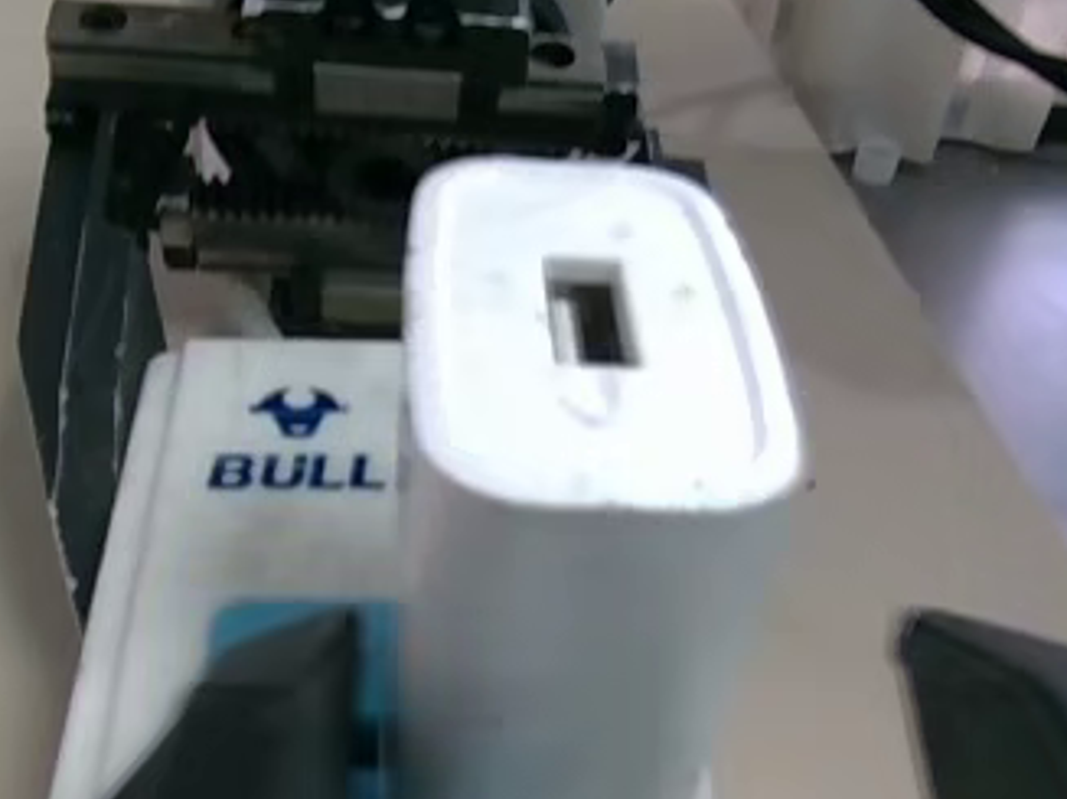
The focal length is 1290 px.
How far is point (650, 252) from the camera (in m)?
0.10
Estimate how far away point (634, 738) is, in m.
0.09
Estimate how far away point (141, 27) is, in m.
0.17
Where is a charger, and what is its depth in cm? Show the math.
Pixel: (585, 588)
Endpoints: (407, 542), (779, 557)
Span in pixels = sqrt((779 - 407)**2 + (557 - 542)**2) = 372 px
True span ~ 2.4 cm
Distance = focal length * true span / span in pixels = 1290 * 2.4 / 372 = 8.3 cm
